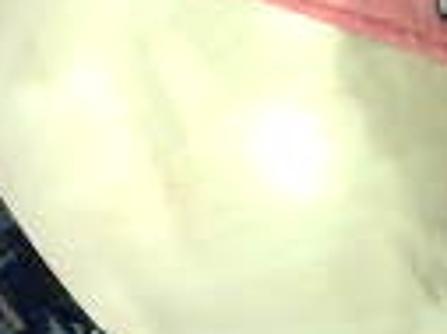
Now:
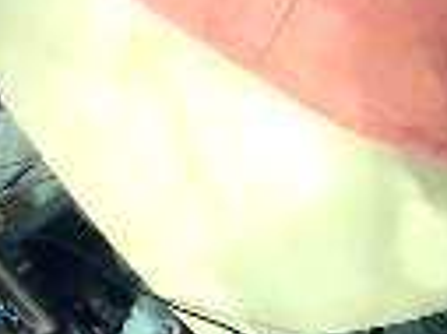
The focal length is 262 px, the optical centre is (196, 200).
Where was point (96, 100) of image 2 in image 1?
[10, 119]
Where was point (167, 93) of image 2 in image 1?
[62, 120]
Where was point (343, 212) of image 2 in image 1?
[278, 305]
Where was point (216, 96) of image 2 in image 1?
[109, 130]
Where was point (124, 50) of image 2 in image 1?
[23, 64]
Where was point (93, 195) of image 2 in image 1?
[25, 217]
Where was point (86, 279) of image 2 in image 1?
hidden
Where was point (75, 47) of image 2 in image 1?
out of view
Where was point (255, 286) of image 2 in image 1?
out of view
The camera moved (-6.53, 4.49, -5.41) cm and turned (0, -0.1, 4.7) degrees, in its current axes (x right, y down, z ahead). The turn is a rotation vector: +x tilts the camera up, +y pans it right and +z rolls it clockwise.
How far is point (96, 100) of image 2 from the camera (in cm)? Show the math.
Match in image 1: (10, 119)
Lens distortion: too large to triangulate
Depth by eye: about 24.7 cm
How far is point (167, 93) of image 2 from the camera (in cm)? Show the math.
Match in image 1: (62, 120)
Lens distortion: too large to triangulate
Depth by eye: about 20.8 cm
